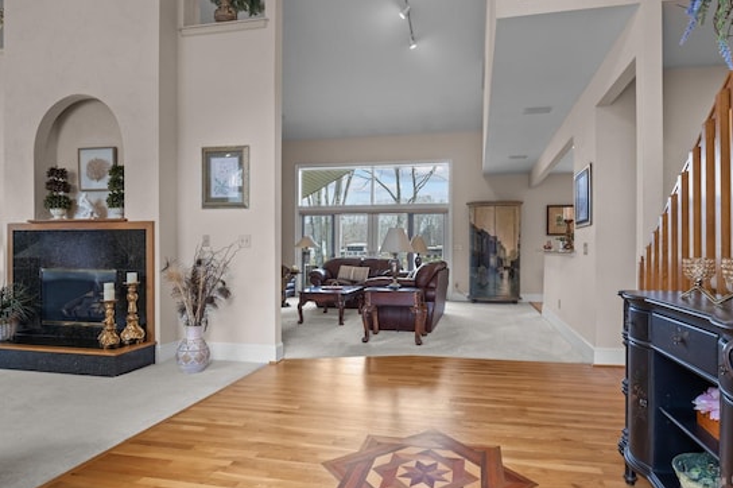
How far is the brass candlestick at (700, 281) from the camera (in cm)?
165.5
